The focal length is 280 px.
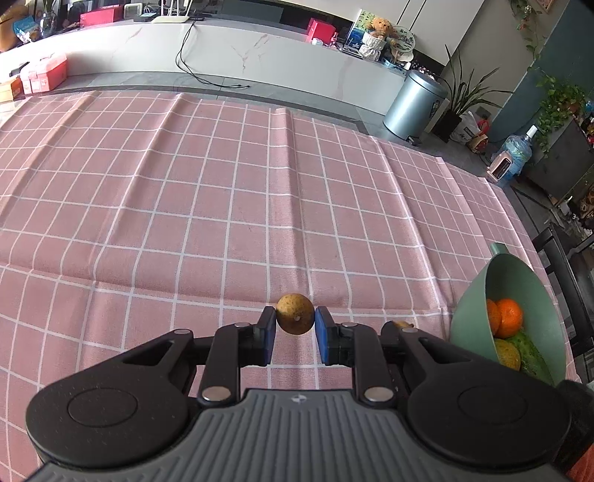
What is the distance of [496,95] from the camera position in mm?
1580

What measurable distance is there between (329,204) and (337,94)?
4.663 feet

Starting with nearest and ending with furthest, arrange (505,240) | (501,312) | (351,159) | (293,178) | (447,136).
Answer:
(501,312) < (293,178) < (351,159) < (505,240) < (447,136)

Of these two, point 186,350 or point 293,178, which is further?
point 293,178

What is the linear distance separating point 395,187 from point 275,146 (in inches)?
7.20

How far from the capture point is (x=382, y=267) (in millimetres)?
289

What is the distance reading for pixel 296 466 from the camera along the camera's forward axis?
0.039 metres

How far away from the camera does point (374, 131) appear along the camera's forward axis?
4.547ft

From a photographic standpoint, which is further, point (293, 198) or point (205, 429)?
point (293, 198)

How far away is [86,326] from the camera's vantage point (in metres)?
0.164

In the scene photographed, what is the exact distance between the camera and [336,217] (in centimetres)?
31.3

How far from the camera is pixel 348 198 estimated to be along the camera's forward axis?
33.8 centimetres

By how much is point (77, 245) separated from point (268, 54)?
1440 millimetres

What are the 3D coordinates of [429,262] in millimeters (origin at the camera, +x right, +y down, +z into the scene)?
(159, 18, 310)

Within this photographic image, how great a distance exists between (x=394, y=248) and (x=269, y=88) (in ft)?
4.470

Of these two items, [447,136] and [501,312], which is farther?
[447,136]

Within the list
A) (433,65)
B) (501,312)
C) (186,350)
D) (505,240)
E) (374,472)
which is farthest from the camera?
(433,65)

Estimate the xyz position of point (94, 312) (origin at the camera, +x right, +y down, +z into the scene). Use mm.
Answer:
(-163, 52, 172)

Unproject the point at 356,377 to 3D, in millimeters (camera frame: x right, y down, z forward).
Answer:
(16, 35, 68)

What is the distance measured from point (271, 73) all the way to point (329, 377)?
1539 mm

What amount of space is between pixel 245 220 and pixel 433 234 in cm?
25.5

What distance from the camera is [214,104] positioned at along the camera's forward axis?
380 millimetres

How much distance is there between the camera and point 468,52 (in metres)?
1.321
